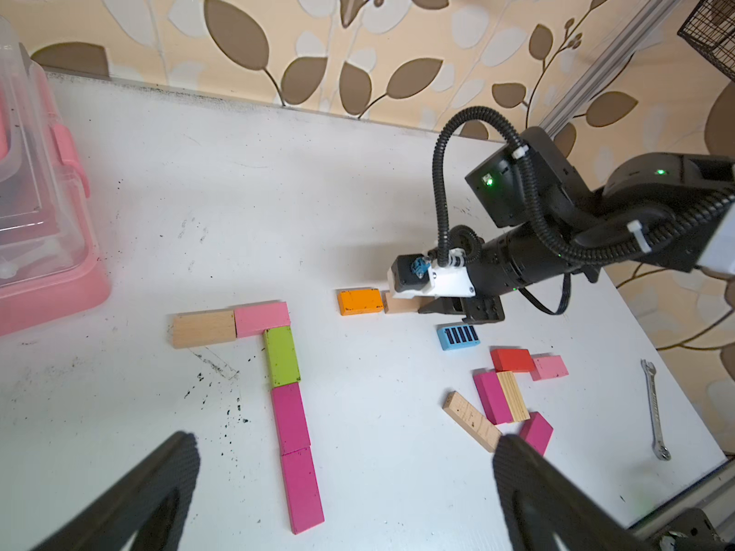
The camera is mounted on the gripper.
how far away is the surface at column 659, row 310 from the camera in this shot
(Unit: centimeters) 66.5 cm
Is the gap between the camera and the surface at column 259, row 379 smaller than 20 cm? No
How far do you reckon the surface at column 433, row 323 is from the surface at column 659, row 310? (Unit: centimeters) 54.4 cm
